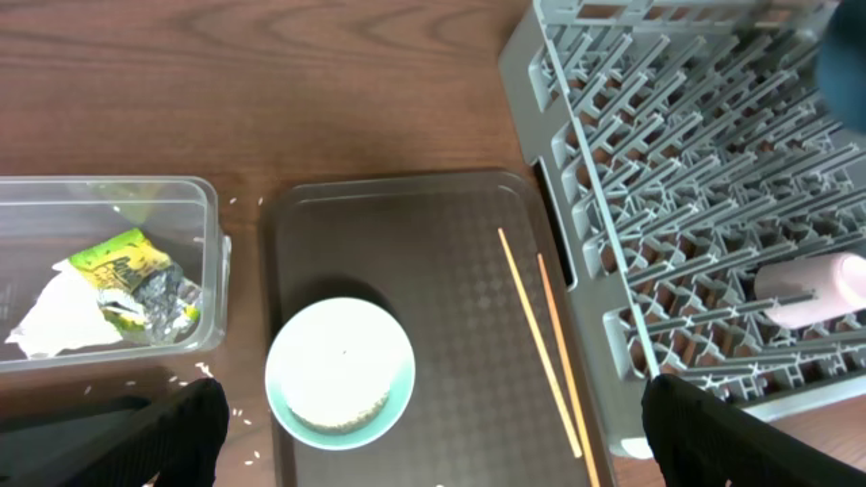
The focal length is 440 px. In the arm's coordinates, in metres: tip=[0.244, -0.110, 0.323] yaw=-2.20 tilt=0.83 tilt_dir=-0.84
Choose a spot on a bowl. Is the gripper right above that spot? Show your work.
Bowl: at (338, 310)
Going straight down, the gripper lands at: (349, 402)
Offset right in the image: about -0.016 m
Offset up in the image: about 0.075 m
Image right, in the arm's axes = (cos(yaw), sin(yaw)) = (cos(-2.20), sin(-2.20)) = (-0.589, -0.808)
Image up, in the arm's axes = (-sin(yaw), cos(yaw)) = (0.808, -0.589)
Move = offset right * image right + offset up * image up = -0.016 * (-0.589, -0.808) + 0.075 * (0.808, -0.589) = (0.070, -0.031) m
Target = tip + move = (0.244, -0.110) + (0.070, -0.031) = (0.314, -0.141) m
Length of the move = sqrt(0.070^2 + (-0.031)^2) = 0.077 m
Lined up (within 0.02 m)? 0.077 >= 0.02, so no
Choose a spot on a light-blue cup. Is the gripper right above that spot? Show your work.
Light-blue cup: at (359, 437)
Going straight down, the gripper lands at: (349, 402)
Offset right in the image: about 0.009 m
Offset up in the image: about -0.027 m
Image right, in the arm's axes = (cos(yaw), sin(yaw)) = (cos(-2.20), sin(-2.20)) = (-0.589, -0.808)
Image up, in the arm's axes = (-sin(yaw), cos(yaw)) = (0.808, -0.589)
Move = offset right * image right + offset up * image up = 0.009 * (-0.589, -0.808) + (-0.027) * (0.808, -0.589) = (-0.027, 0.009) m
Target = tip + move = (0.244, -0.110) + (-0.027, 0.009) = (0.217, -0.101) m
Length of the move = sqrt((-0.027)^2 + 0.009^2) = 0.028 m
Lined up (within 0.02 m)? 0.028 >= 0.02, so no
